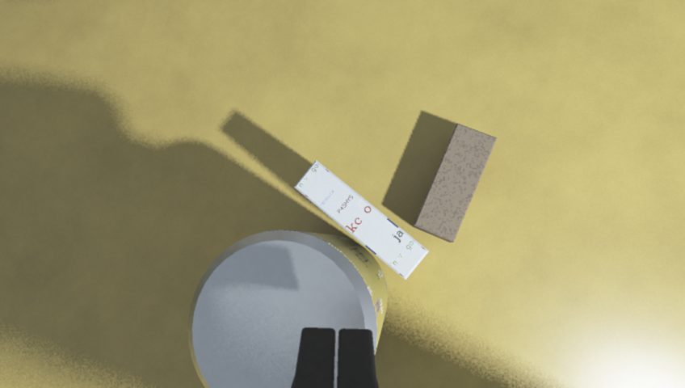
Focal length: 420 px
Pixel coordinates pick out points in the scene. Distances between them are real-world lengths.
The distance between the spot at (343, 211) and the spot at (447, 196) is 0.08 m.
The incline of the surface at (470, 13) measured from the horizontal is 0°.
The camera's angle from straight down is 11°.
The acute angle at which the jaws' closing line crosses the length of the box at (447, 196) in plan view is 68°.
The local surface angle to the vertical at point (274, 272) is 90°.
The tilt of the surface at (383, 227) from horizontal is 0°.
